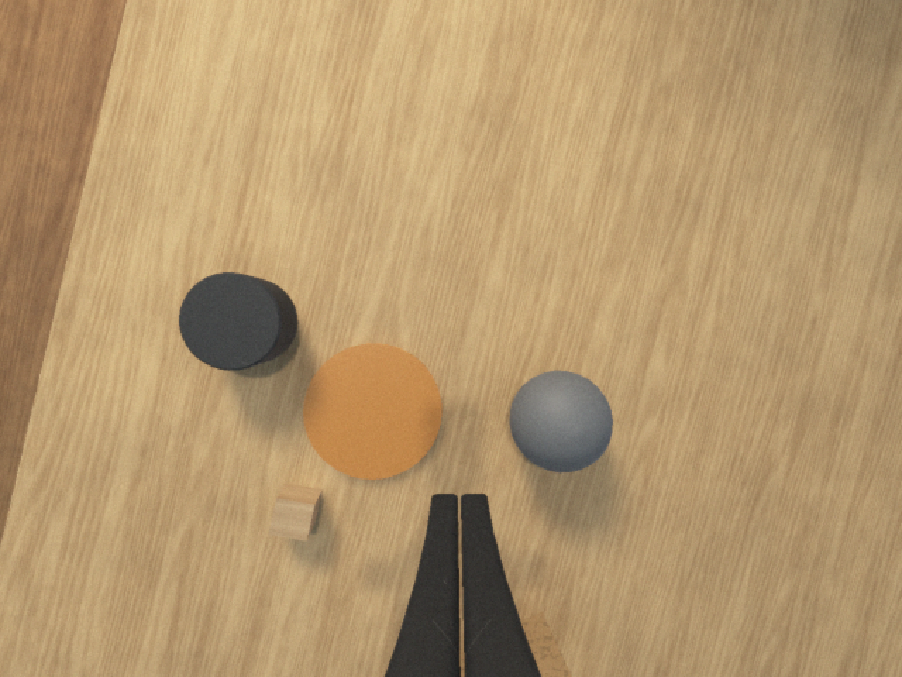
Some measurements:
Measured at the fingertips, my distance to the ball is 5.5 inches.
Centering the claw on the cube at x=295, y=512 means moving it 3.9 inches to the left and 4.5 inches down.
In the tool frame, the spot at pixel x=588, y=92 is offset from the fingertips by 3.6 inches to the right, 5.1 inches up and 9.7 inches forward.
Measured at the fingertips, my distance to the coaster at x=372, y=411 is 7.1 inches.
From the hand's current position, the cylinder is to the left.
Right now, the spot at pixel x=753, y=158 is 13.3 inches from the gripper tips.
